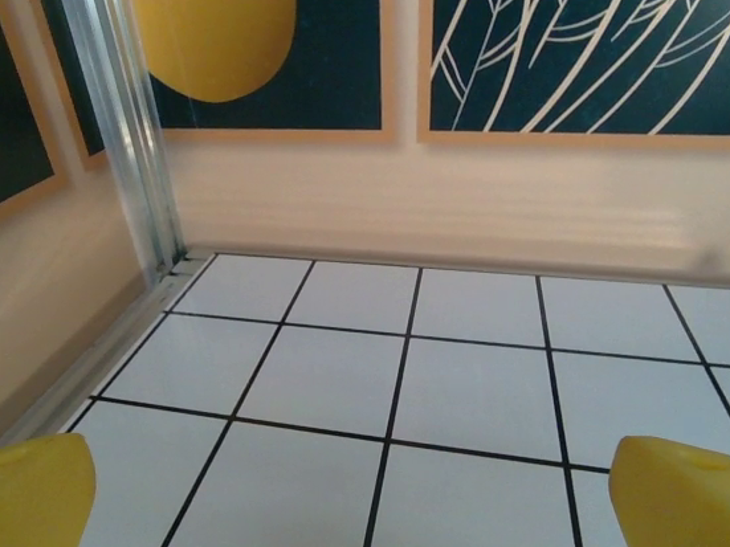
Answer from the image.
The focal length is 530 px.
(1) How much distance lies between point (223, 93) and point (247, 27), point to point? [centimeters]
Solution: Best guess: 6.2 centimetres.
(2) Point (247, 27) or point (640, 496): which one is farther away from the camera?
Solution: Point (247, 27) is the more distant one.
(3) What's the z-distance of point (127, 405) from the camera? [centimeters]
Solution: Its depth is about 34.0 centimetres.
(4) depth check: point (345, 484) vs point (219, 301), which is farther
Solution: Point (219, 301) is further.
